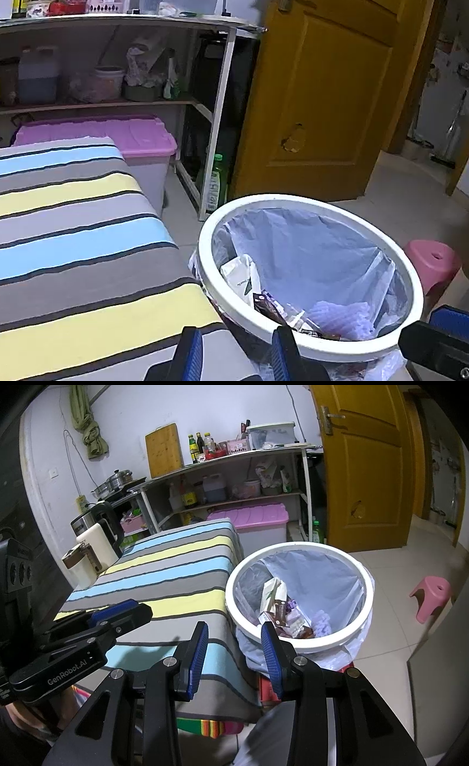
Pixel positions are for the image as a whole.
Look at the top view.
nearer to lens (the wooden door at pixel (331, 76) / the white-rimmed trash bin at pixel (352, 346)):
the white-rimmed trash bin
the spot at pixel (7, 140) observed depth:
1.11 m
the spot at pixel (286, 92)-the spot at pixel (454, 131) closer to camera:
the spot at pixel (286, 92)
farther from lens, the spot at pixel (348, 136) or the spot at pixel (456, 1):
the spot at pixel (456, 1)
